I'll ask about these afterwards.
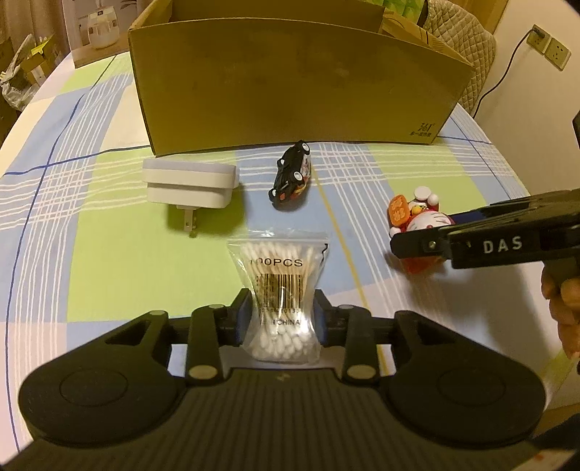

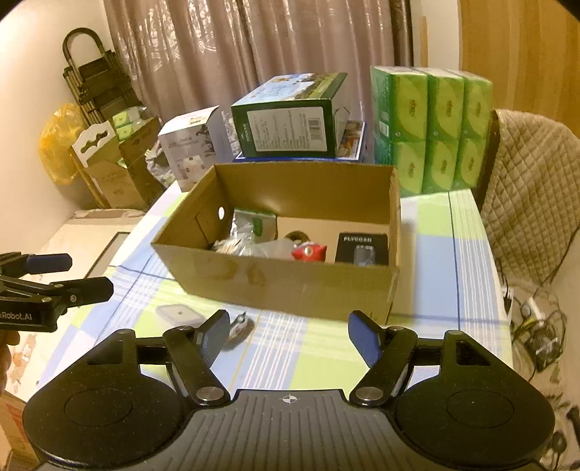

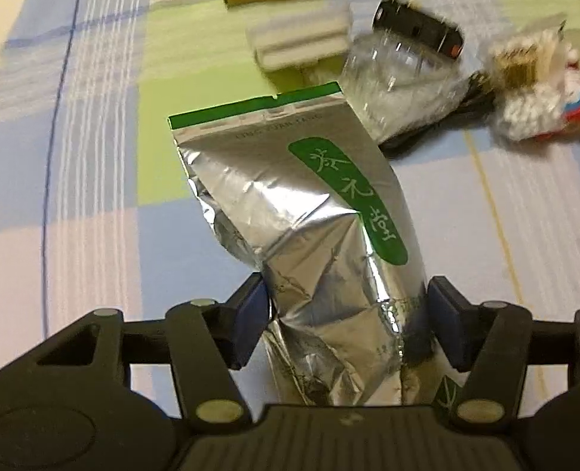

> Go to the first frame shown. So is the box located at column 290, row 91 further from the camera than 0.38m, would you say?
No
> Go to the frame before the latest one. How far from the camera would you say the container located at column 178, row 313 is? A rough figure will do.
0.37m, roughly.
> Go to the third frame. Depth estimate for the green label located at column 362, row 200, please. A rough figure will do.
The camera is 0.14m from the green label located at column 362, row 200.
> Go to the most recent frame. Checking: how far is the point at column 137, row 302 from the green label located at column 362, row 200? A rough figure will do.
Best guess: 0.17m.
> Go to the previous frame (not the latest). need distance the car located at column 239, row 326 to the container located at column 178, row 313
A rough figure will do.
Somewhere around 0.10m.
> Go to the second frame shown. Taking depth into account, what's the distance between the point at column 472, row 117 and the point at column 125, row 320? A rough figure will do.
Straight line: 0.77m.
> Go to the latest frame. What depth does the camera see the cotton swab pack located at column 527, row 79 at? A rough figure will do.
It's 0.23m away.
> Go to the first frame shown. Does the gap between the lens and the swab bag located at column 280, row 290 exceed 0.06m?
Yes
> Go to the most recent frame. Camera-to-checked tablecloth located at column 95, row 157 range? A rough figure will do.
Looks like 0.28m.
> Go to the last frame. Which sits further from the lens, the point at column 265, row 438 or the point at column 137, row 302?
The point at column 137, row 302 sits farther back.
